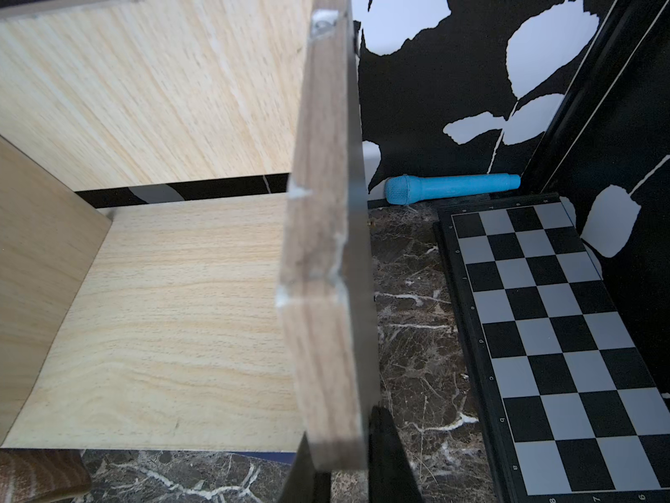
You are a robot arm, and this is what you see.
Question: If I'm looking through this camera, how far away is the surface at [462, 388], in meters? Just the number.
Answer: 0.346

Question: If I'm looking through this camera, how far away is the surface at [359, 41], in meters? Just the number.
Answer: 0.315

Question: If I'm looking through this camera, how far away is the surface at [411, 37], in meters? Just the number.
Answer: 0.314

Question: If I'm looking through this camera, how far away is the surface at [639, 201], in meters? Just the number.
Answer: 0.318

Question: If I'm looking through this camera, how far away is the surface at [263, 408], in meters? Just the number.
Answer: 0.136

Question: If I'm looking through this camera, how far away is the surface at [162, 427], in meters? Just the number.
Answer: 0.141

